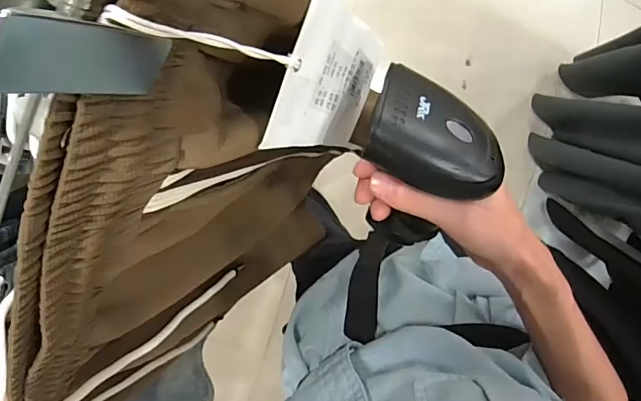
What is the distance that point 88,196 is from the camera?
14.1cm

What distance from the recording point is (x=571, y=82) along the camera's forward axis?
4.408ft

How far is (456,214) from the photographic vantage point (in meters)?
0.287

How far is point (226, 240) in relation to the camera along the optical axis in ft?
1.183

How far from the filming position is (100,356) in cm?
25.1

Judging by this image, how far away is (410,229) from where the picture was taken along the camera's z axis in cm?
36.6

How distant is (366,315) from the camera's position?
0.463m

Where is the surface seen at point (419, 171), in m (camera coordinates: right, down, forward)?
(0.054, -0.016, 0.255)

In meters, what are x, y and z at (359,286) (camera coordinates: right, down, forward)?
(0.042, 0.087, 0.493)

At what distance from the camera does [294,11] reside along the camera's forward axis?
176mm

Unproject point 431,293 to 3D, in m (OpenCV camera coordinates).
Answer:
(0.109, 0.085, 0.449)

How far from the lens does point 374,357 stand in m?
0.395
